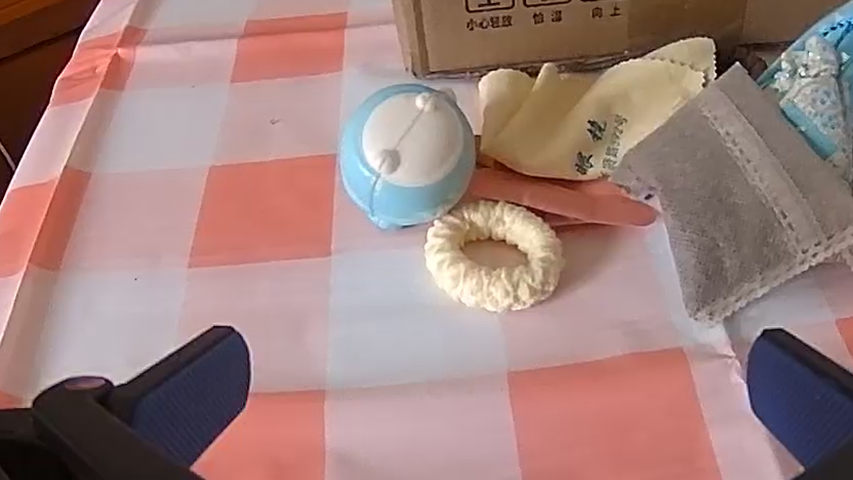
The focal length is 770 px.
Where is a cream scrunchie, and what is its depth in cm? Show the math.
Pixel: (494, 255)
Endpoints: (426, 234), (560, 278)
Size in the image = sqrt((560 - 426)**2 + (278 - 234)**2) = 141 px
True size ~ 4.8 cm
Depth = focal length * true size / size in the image = 770 * 4.8 / 141 = 26.2 cm
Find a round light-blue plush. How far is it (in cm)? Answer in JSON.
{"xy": [407, 156], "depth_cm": 23.9}
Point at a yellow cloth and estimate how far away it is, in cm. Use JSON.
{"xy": [589, 109], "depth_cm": 29.7}
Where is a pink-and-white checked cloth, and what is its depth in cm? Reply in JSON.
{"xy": [261, 172], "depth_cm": 30.4}
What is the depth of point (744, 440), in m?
0.205
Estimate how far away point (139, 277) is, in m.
0.261
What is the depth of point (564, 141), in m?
0.287
